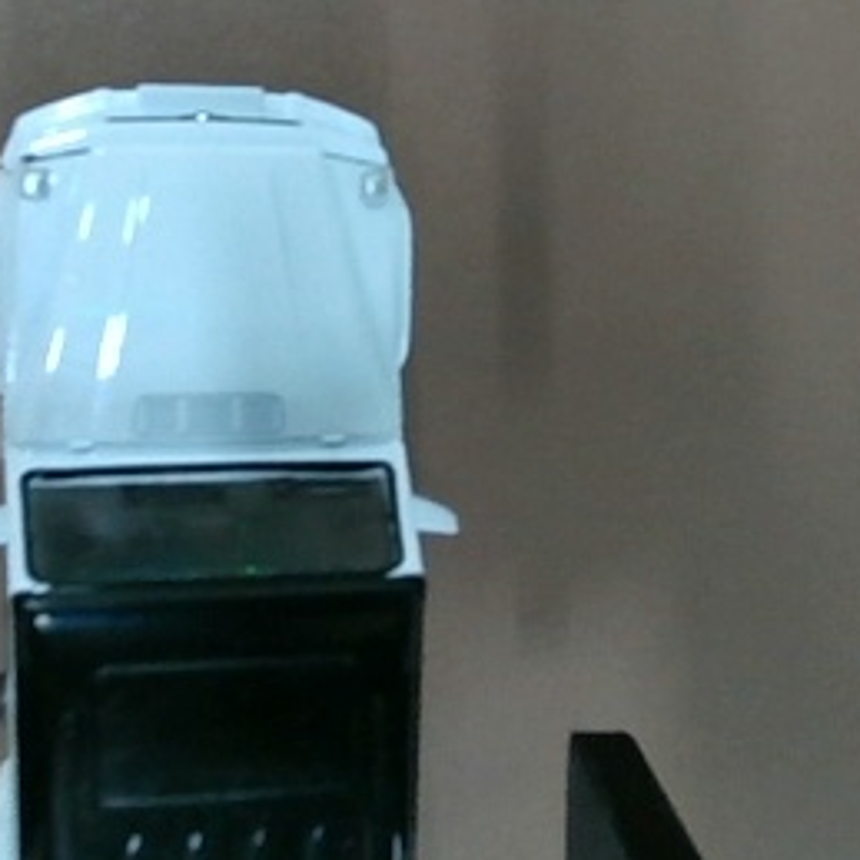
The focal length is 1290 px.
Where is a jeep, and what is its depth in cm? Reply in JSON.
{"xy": [200, 566], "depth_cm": 13.2}
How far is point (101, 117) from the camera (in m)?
0.149
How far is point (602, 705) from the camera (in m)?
0.186
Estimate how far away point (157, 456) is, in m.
0.142
